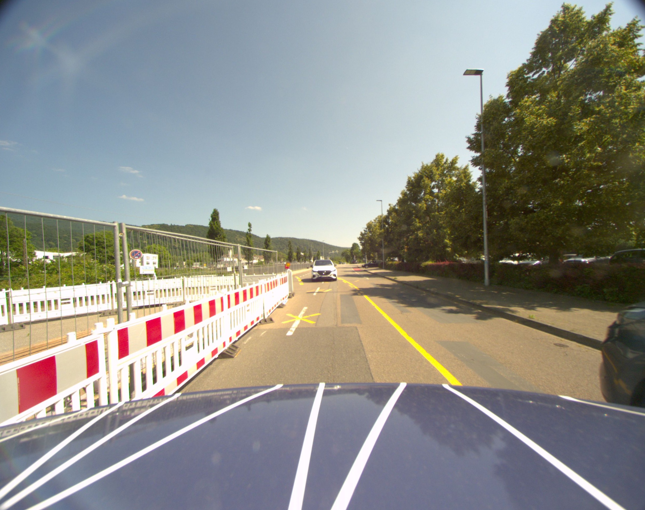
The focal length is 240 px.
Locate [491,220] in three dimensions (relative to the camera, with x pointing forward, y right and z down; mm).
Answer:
(11203, 7848, -1566)

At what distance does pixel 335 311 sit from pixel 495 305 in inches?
210

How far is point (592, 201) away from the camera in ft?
26.2

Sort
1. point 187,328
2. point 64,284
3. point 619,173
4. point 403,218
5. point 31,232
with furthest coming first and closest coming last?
1. point 31,232
2. point 403,218
3. point 64,284
4. point 619,173
5. point 187,328

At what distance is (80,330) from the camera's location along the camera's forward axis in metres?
6.62

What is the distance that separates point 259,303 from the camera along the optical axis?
5.93 m

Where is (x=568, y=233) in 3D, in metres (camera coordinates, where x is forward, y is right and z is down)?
(8.08, 8.26, -0.69)

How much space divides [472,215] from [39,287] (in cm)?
2131

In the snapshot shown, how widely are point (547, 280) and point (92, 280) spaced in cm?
1986

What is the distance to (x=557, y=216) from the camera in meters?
7.91

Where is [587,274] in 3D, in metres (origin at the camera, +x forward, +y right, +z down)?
(7.11, 7.88, 0.58)

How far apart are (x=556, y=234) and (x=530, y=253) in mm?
2986

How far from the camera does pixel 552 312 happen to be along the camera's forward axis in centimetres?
668

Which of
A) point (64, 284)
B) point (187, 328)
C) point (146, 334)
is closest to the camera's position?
point (146, 334)

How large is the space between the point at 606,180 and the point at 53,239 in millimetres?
13167

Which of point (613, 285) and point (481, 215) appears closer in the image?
point (613, 285)

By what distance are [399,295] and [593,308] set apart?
5981 millimetres

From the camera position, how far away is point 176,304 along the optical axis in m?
9.44

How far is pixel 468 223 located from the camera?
41.6ft

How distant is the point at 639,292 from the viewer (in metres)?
5.96

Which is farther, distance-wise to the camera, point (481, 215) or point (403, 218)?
point (403, 218)

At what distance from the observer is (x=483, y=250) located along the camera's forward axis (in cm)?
1320

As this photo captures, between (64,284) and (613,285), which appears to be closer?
(613,285)
